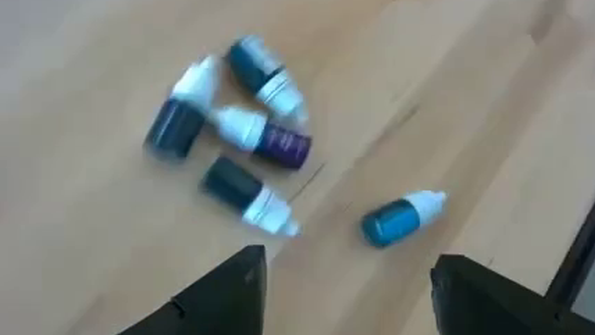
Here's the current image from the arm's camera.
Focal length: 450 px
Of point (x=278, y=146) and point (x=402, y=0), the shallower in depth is point (x=278, y=146).
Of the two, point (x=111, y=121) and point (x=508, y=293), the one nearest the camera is point (x=508, y=293).
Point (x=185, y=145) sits 20 cm from the camera.
